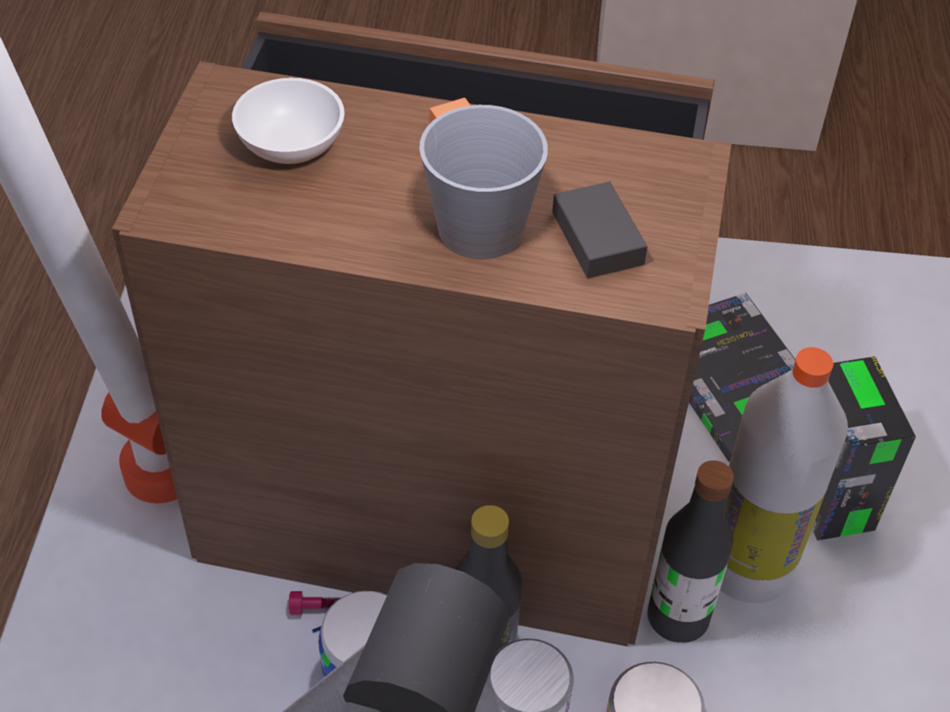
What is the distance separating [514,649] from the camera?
1.21 metres

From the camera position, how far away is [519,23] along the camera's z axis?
9.683 feet

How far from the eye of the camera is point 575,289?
1017mm

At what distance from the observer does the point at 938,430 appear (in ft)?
4.96

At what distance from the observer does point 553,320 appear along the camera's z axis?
3.331ft

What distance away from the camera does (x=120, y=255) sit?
1.07 metres

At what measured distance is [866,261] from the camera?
1.67 metres

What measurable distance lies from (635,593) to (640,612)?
0.123 feet

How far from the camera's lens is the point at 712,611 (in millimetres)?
1325

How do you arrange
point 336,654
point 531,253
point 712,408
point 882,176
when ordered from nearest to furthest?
point 531,253 → point 336,654 → point 712,408 → point 882,176

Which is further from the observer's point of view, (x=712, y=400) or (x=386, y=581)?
(x=712, y=400)

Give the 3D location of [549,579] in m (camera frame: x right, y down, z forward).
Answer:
(0.066, 0.199, 1.279)

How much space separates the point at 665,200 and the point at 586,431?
0.611ft

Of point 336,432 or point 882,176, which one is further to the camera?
point 882,176

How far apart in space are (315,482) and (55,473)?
1.10 meters

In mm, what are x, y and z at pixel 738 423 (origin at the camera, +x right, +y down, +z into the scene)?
(274, 70, 1494)

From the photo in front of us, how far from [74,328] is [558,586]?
4.468ft
